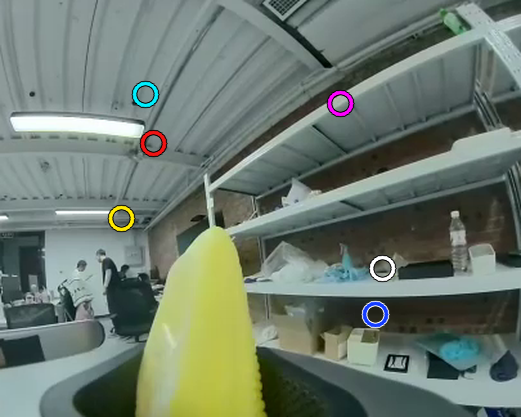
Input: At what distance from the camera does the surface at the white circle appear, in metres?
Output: 0.99 m
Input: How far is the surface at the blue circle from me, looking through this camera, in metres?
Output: 1.19 m
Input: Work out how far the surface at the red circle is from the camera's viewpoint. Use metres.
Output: 2.26 m
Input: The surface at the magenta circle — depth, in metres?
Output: 0.88 m
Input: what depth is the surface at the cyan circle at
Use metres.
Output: 1.56 m
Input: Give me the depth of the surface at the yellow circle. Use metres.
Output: 3.83 m
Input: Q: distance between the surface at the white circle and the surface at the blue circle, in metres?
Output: 0.46 m
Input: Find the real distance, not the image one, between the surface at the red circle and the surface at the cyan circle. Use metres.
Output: 0.80 m
